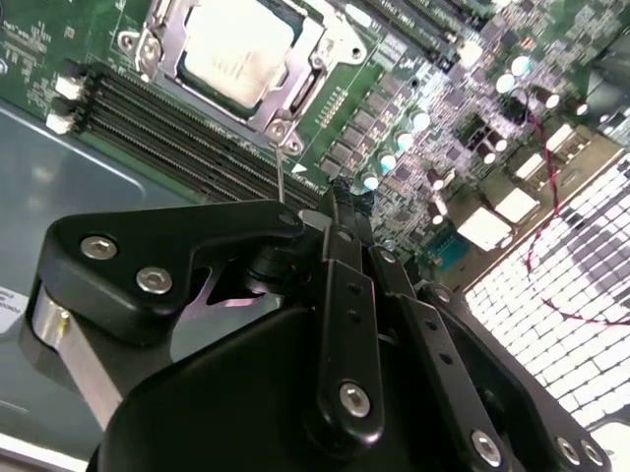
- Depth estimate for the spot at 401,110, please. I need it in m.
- 0.196 meters
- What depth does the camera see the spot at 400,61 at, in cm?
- 18.4 centimeters
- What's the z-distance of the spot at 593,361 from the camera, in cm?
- 13.7 centimeters
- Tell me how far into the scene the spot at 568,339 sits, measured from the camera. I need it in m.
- 0.148 meters
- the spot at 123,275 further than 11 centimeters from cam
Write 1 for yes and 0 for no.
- 0
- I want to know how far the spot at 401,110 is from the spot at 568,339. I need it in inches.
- 4.9 inches
